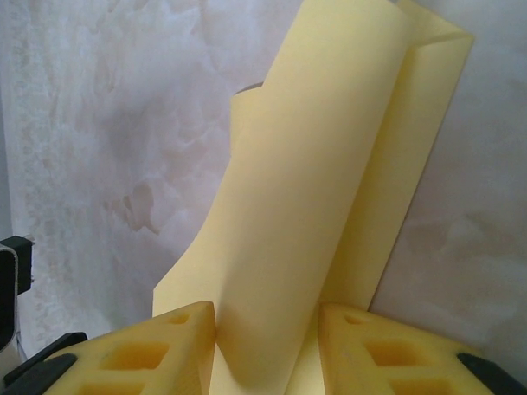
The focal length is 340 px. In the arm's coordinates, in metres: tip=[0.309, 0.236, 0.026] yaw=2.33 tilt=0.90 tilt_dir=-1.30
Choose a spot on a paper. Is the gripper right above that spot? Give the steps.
Paper: pixel (259, 258)
Going straight down, the gripper lands at: (268, 319)
Error right in the image ≈ -0.001 m
Error up in the image ≈ 0.018 m
Image right, in the arm's axes = (cos(yaw), sin(yaw)) = (cos(2.33), sin(2.33)) = (-0.688, 0.725)
Image up, in the arm's axes = (-sin(yaw), cos(yaw)) = (-0.725, -0.688)
Move = error right · image right + error up · image up = -0.001 · (-0.688, 0.725) + 0.018 · (-0.725, -0.688) = (-0.012, -0.013) m
Target = tip + move = (0.309, 0.236) + (-0.012, -0.013) = (0.297, 0.223) m
Distance to move = √((-0.012)² + (-0.013)²) = 0.018 m
Lined up (within 0.02 m)? 0.018 < 0.02, so yes
